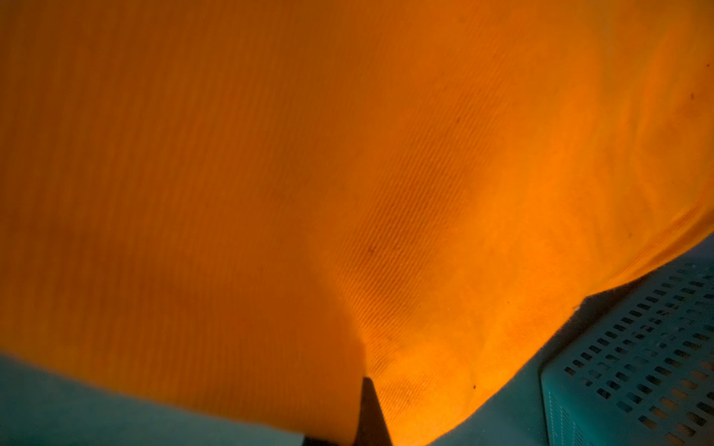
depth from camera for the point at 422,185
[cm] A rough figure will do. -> ~9 cm
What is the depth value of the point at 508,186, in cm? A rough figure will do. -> ~10 cm
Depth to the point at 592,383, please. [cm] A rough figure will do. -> ~22 cm
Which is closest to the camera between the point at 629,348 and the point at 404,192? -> the point at 404,192
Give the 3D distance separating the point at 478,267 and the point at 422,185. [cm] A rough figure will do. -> ~5 cm
